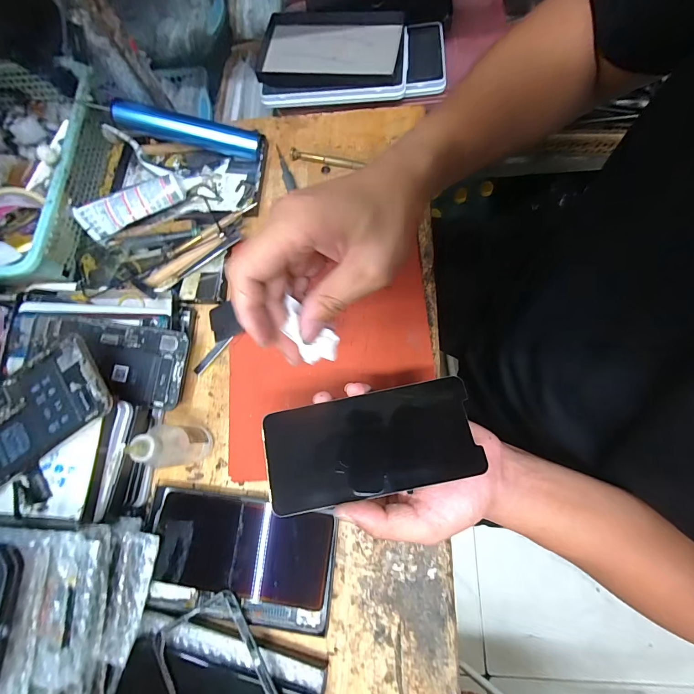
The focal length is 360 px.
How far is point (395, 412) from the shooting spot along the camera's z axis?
0.863 feet

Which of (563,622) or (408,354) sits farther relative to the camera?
(563,622)

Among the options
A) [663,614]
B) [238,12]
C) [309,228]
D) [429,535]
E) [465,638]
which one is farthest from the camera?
[465,638]

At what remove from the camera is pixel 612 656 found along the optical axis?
823mm

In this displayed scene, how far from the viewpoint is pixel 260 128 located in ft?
1.426

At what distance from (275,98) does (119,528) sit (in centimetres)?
49.0

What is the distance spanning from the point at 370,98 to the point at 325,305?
1.144 ft

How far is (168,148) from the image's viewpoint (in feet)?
1.396

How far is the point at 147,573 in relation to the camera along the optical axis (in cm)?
29.2

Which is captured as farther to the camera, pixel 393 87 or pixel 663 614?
pixel 393 87

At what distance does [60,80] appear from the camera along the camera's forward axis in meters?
0.392

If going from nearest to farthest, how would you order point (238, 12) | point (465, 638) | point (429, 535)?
point (429, 535)
point (238, 12)
point (465, 638)

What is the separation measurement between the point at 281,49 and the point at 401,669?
66.3cm

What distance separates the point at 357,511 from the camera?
0.765ft

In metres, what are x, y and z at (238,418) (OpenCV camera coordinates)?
(-0.106, 0.071, 0.351)

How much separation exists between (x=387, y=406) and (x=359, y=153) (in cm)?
30.7

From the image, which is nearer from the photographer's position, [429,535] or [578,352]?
[429,535]

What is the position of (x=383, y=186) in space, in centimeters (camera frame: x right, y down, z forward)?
(2.1, -9.2, 20.4)

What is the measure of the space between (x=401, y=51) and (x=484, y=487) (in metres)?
0.488

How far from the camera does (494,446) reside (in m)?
0.268

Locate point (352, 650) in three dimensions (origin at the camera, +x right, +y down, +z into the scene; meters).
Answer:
(0.005, 0.252, 0.297)

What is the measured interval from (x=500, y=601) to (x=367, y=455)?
915mm

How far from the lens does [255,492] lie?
0.336 meters
